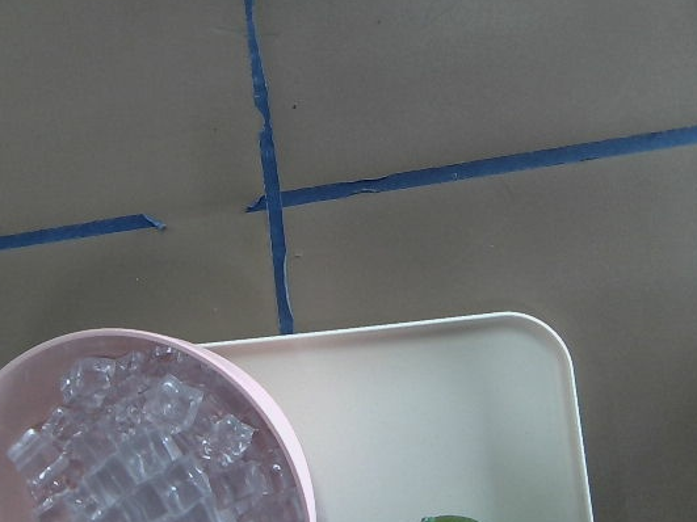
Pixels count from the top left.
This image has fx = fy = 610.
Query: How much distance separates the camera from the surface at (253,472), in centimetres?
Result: 32.8
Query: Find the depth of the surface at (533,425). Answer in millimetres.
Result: 355
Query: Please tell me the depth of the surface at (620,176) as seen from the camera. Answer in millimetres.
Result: 355
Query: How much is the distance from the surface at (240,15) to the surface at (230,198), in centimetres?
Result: 12.2
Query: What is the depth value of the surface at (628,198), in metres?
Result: 0.354
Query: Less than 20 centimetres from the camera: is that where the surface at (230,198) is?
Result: no
